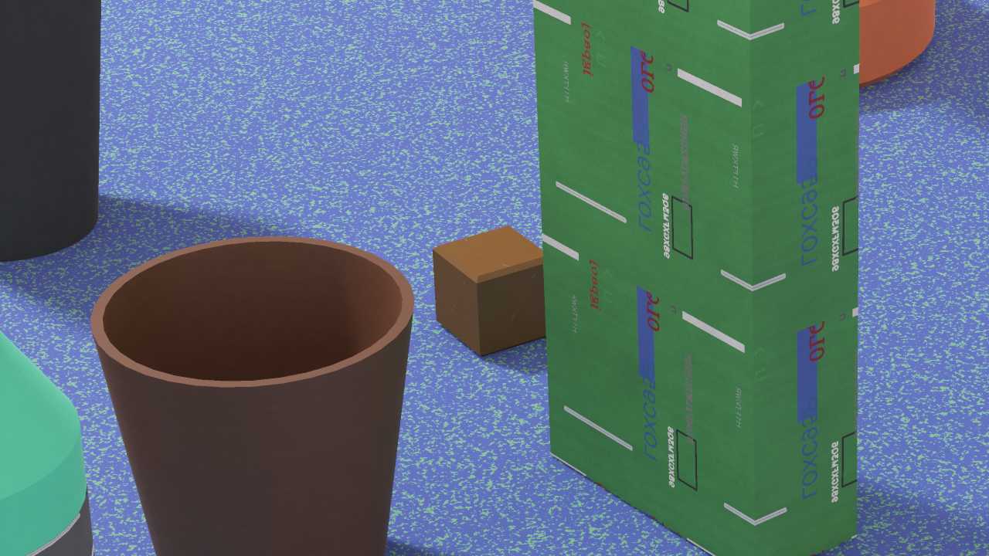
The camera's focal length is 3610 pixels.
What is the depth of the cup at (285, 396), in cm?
89.0
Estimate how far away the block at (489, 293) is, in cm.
107.4
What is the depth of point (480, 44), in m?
1.227
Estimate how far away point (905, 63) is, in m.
1.188
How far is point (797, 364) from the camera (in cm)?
89.5
